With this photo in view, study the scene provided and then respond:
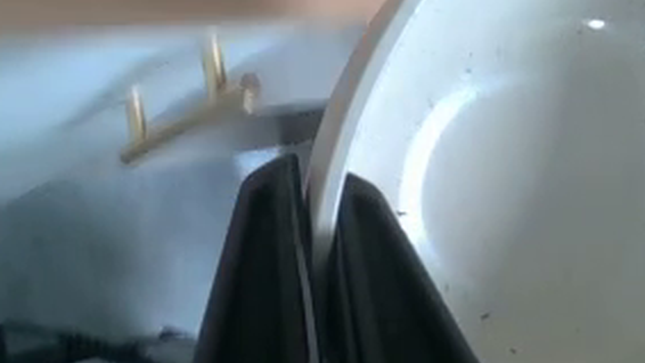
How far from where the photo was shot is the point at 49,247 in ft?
3.015

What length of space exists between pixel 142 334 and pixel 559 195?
2.960 feet

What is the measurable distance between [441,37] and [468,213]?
3.9cm

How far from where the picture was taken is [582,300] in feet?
0.541

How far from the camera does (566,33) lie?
15.5cm

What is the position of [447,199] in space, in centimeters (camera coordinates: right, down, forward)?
(2.5, 0.4, 15.5)

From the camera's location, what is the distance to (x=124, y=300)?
0.976 m

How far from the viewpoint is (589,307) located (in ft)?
0.541

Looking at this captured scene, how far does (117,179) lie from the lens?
980 mm

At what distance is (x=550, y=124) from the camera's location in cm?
15.9

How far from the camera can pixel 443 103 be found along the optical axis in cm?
14.8

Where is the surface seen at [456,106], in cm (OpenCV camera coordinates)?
(2.6, -1.5, 15.0)

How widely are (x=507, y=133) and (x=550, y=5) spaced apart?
26 millimetres

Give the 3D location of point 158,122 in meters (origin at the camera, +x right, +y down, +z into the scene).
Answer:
(-0.087, -0.031, 0.392)

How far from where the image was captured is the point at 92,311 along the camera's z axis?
0.948 m
